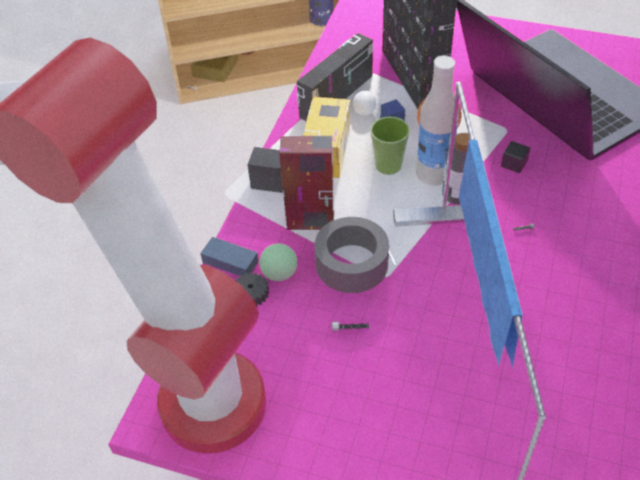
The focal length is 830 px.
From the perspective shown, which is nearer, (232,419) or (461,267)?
(232,419)

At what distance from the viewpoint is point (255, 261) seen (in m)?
1.283

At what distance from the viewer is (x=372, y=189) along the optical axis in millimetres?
1389

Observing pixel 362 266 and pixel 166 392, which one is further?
pixel 362 266

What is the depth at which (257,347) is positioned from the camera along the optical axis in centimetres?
119.4

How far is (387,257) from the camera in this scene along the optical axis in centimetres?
124.4

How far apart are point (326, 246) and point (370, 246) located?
0.265 ft

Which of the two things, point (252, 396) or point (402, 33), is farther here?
point (402, 33)

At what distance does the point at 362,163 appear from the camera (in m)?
1.430

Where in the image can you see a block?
(515, 157)

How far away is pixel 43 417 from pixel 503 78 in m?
1.205

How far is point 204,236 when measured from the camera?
215.3 centimetres

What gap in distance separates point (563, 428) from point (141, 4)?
2.249 m

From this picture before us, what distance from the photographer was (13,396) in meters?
1.864

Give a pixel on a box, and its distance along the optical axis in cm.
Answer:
(307, 181), 125.0 cm

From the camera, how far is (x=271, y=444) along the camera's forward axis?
1.094 metres

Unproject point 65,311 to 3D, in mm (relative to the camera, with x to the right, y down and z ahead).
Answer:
(-616, 173, 2012)

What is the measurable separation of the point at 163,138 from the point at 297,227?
1.183m

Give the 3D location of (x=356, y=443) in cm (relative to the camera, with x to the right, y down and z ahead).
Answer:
(4.8, 26.7, 109.1)
